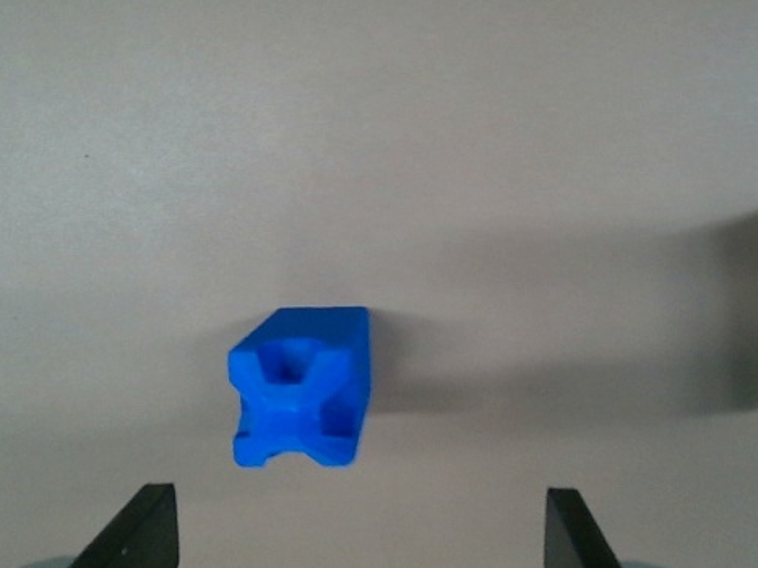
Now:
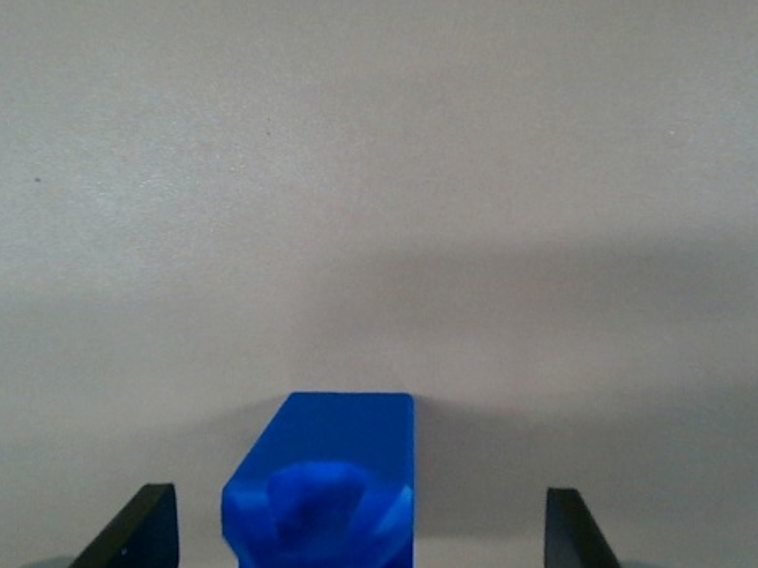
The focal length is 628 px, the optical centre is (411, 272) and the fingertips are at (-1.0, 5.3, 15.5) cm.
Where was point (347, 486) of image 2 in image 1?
[310, 350]
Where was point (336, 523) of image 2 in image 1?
[305, 374]
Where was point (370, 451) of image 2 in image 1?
[332, 334]
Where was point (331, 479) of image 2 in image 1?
[303, 349]
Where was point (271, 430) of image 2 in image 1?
[261, 326]
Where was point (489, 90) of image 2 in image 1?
[417, 80]
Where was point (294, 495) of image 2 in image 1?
[275, 357]
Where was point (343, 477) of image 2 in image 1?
[311, 347]
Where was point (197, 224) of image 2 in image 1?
[204, 186]
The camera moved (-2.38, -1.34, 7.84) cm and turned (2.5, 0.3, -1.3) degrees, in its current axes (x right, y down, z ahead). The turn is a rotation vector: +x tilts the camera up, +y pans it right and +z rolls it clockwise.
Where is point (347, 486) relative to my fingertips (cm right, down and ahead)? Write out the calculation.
Match in image 1: (310, 350)
Lens distortion: small
With the camera's turn undone = (310, 350) rotated by (-2.5, -0.3, 1.3) degrees = (304, 376)
Shift in y = 376 - 486 = -110 px
Pixels from centre = 376 - 272 = 104 px
Depth = (focal length * move down - pixels from centre * move ahead) / shift = (628 * (-1.34) - 104 * 7.84) / (-110) = (-841.52 - 815.36) / (-110) = -1656.88 / (-110) = 15.1 cm
Right of the camera = (x - centre x) * depth / focal length = (347 - 411) * 15.1 / 628 = -1.5 cm
Down from the camera = (y - centre y) * depth / focal length = (486 - 272) * 15.1 / 628 = 5.1 cm
From the fingertips = (right, down, depth) - fingertips = (-1.5, 5.1, 15.1) - (-1.0, 5.3, 15.5) = (-0.5, -0.2, -0.4) cm
Between the fingers? yes
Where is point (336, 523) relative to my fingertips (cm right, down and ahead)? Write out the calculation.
Match in image 1: (305, 374)
Lens distortion: small
With the camera's turn undone = (305, 374) rotated by (-2.5, -0.3, 1.3) degrees = (298, 400)
Shift in y = 400 - 523 = -123 px
Pixels from centre = 400 - 272 = 128 px
Depth = (focal length * move down - pixels from centre * move ahead) / shift = (628 * (-1.34) - 128 * 7.84) / (-123) = (-841.52 - 1003.52) / (-123) = -1845.04 / (-123) = 15.0 cm
Right of the camera = (x - centre x) * depth / focal length = (336 - 411) * 15.0 / 628 = -1.8 cm
Down from the camera = (y - centre y) * depth / focal length = (523 - 272) * 15.0 / 628 = 6.0 cm
From the fingertips = (right, down, depth) - fingertips = (-1.8, 6.0, 15.0) - (-1.0, 5.3, 15.5) = (-0.8, 0.7, -0.5) cm
Between the fingers? yes
